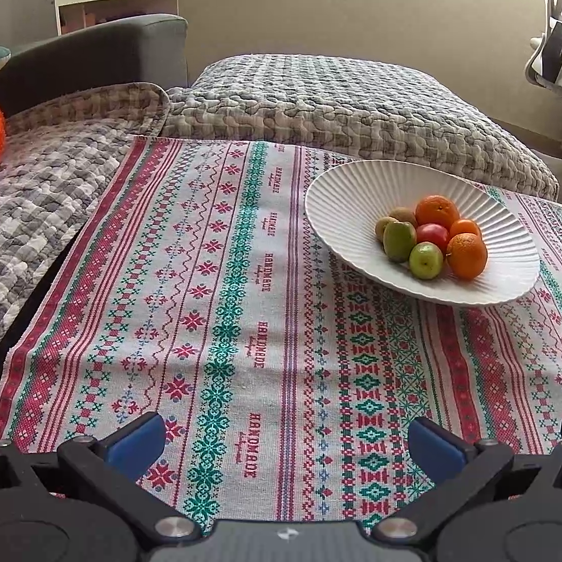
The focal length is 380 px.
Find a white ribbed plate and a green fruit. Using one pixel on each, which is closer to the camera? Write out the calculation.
White ribbed plate: at (344, 201), depth ≈ 32.6 cm
Green fruit: at (398, 235), depth ≈ 28.3 cm
Compare the depths: 28.3 < 32.6
Answer: green fruit
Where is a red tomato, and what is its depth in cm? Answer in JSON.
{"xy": [435, 233], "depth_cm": 28.4}
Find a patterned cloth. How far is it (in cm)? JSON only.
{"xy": [370, 109], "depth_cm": 43.7}
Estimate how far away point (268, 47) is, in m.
1.486
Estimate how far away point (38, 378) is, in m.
0.218
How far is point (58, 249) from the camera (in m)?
0.291
